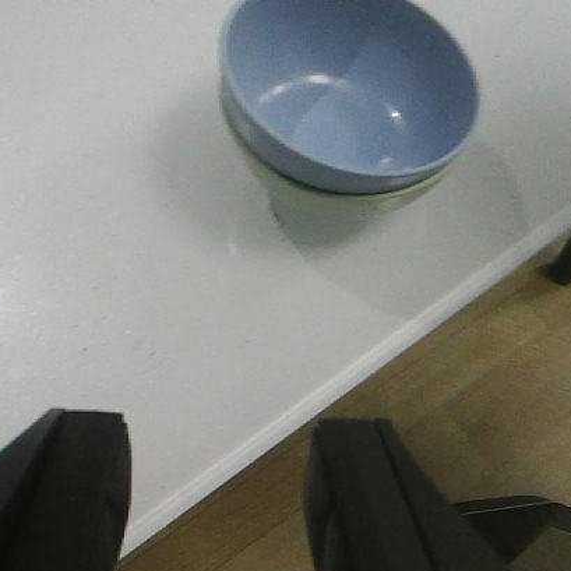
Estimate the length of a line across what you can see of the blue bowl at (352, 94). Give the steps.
Physical size ≈ 13.1 cm
Opposite edges: (222, 97), (478, 97)
Apparent size = 478 - 222 = 256 px
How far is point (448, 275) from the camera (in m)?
0.372
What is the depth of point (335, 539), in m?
0.091
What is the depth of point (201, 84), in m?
0.429
